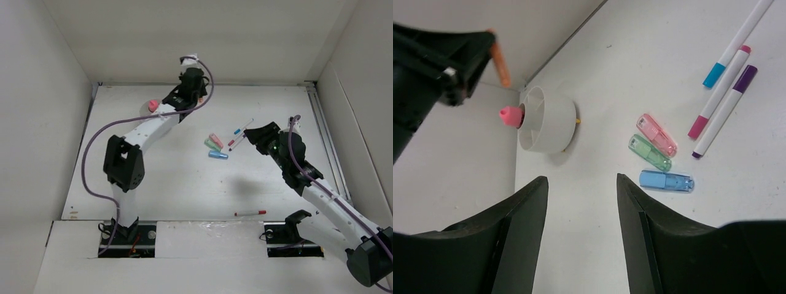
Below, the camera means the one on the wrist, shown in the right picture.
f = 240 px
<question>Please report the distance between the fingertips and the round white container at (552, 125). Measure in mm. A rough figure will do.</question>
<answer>Right now, the round white container at (552, 125) is 365 millimetres from the gripper tips.</answer>
